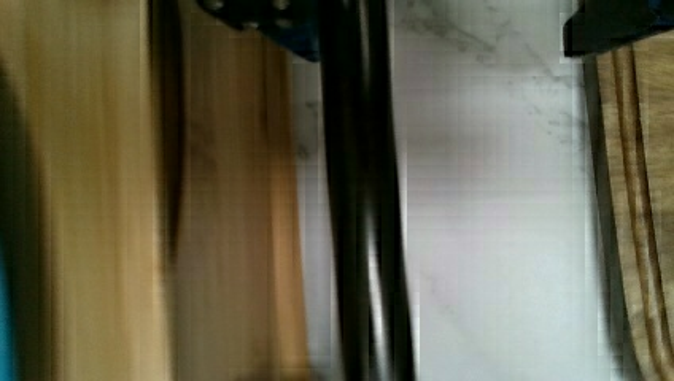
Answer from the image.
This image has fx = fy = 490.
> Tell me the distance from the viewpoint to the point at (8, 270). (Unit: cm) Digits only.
10.1
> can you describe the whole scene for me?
it's a blurry close view of a pale, marbled surface with a long shiny black object running down the middle. there are light brown, wood-looking pieces on the left and a wooden board with a groove along its edge on the right. dark gripper parts poke in at the top, and there's a bit of blue at the left edge.
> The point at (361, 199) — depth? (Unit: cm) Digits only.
13.6
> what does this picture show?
a motion-blurred view of a shiny black, long object over a pale marbled surface, with wooden-looking things on either side.
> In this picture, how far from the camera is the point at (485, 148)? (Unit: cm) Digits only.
21.9
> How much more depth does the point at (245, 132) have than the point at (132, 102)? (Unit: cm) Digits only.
7.4
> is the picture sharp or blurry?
blurry, especially on the left
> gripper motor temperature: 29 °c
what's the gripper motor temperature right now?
the gripper motor is at 29 °c.
